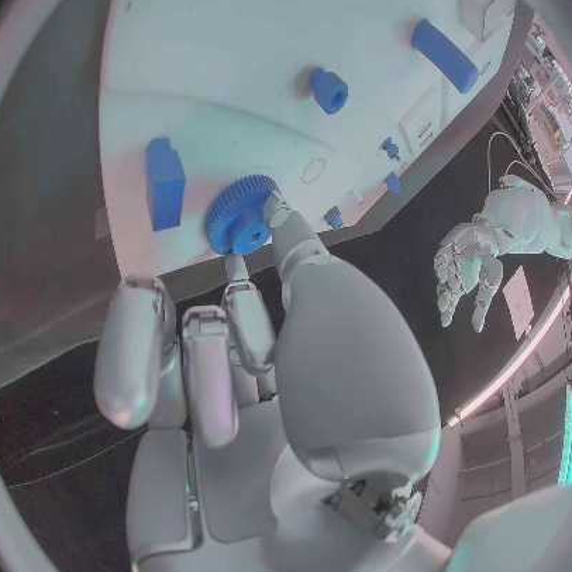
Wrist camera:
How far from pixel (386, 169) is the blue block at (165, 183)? about 28.9 centimeters
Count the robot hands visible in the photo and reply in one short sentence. There are two robot hands visible.
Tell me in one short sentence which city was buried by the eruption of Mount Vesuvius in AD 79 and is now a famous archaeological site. Pompeii was buried by the eruption of Mount Vesuvius in AD 79.
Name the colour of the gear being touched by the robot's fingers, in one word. Blue
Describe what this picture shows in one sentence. A robot hand pinches a toothed gear lying on a pale surface among several other plastic-looking parts, while another robot hand is visible off to the right.
